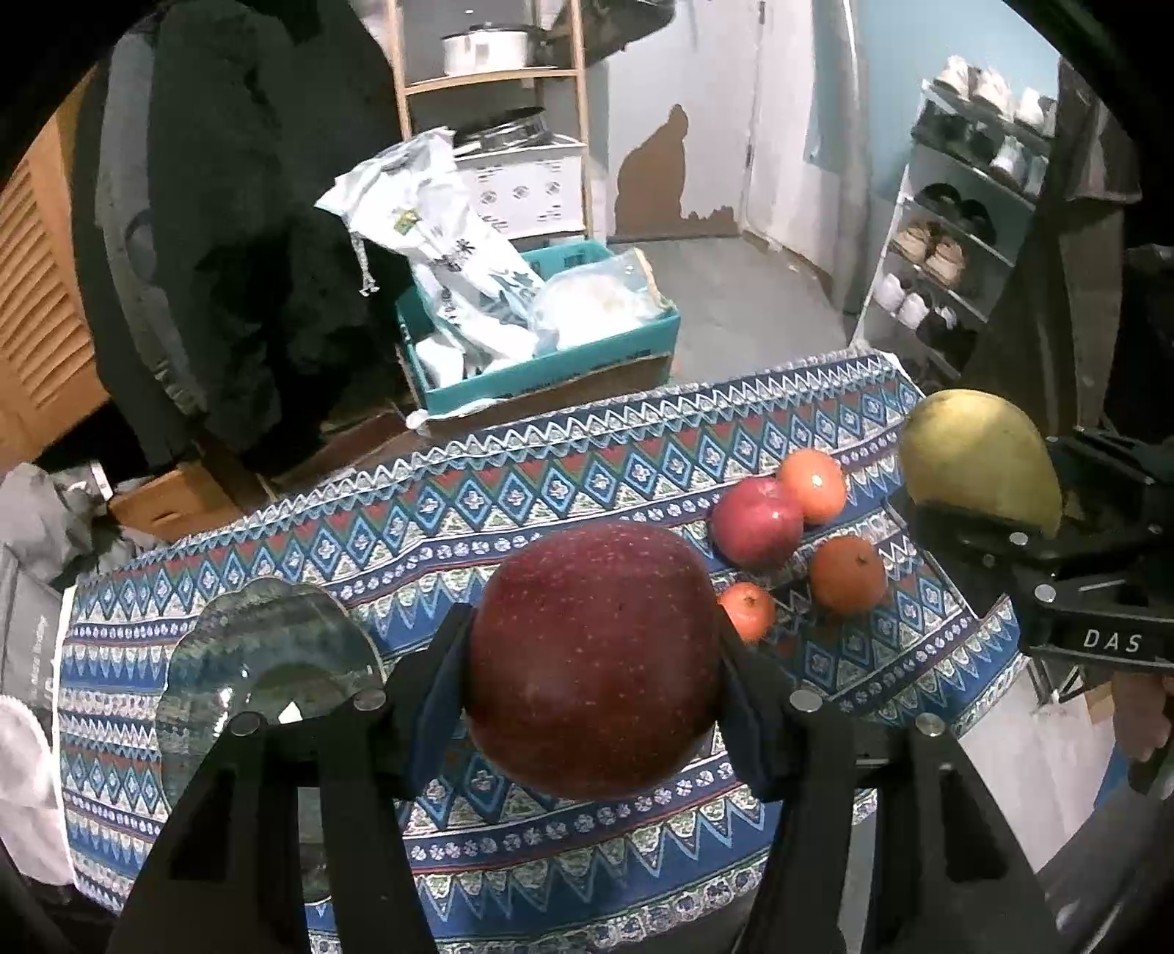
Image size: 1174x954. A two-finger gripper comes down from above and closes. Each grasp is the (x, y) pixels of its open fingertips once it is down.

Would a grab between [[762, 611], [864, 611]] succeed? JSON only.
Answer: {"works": false, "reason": "finger_hits_object"}

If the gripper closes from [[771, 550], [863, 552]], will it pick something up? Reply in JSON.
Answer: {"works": false, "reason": "slips"}

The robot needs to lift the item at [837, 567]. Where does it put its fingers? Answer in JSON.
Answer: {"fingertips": [[798, 582], [889, 582]]}

